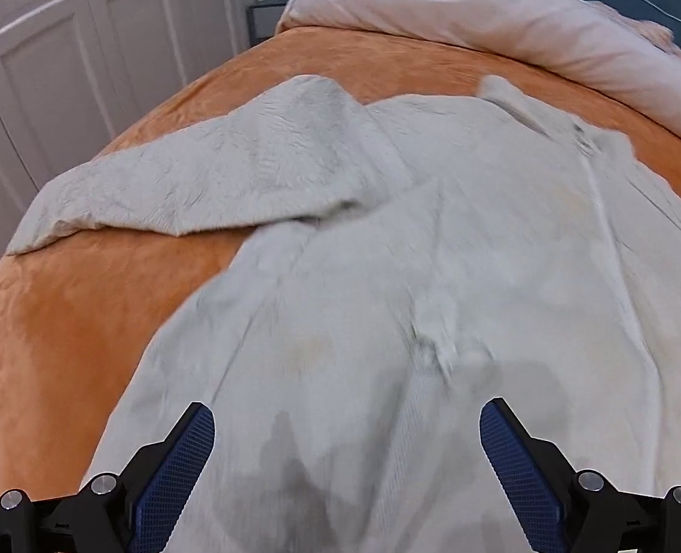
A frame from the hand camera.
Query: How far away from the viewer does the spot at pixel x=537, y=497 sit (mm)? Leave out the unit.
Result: 65
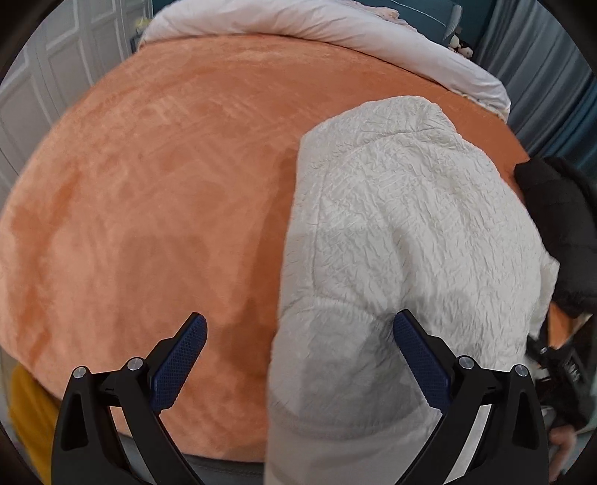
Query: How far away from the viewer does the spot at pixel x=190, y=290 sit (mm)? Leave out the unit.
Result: 193
